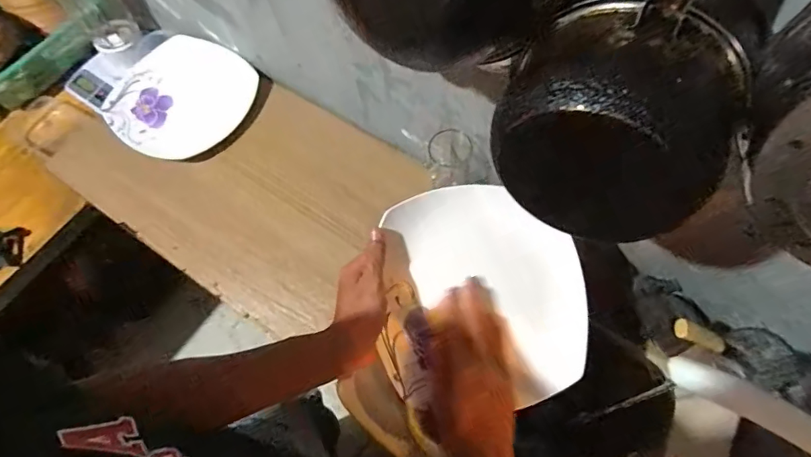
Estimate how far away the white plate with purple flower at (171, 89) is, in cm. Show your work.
Opposite edges: (133, 149), (232, 50)
Real span: about 27.0 cm
Apparent span = sqrt((232 - 133)^2 + (149 - 50)^2) = 140 px
Focal length: about 490 px
Depth = focal length * real span / apparent span = 490 * 27.0 / 140 = 94.5 cm
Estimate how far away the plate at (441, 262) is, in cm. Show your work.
Opposite edges: (405, 199), (581, 378)
Real span: about 29.8 cm
Apparent span = sqrt((581 - 405)^2 + (378 - 199)^2) = 251 px
Depth = focal length * real span / apparent span = 490 * 29.8 / 251 = 58.2 cm
